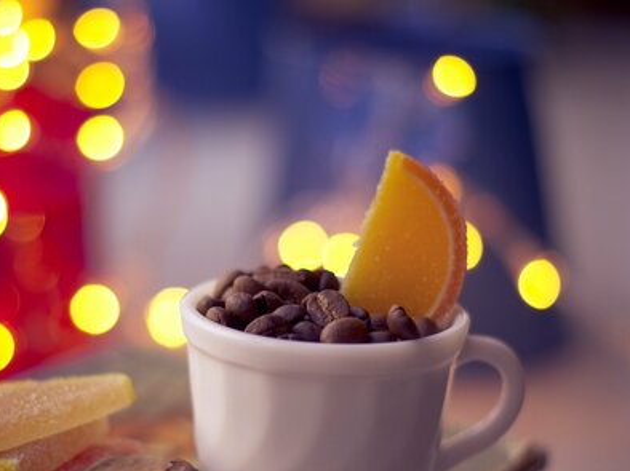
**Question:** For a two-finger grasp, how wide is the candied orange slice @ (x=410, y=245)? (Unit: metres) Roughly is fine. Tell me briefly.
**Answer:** Around 0.03 m, I'd say.

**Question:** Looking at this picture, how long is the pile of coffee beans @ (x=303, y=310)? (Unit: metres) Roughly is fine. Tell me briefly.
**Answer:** My estimate is 0.06 m.

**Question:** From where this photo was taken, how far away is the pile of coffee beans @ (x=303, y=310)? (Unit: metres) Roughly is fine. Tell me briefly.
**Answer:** Estimated at 0.43 m.

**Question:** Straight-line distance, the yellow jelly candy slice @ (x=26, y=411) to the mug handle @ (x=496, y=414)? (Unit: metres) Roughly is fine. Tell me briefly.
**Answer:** They're about 0.12 m apart.

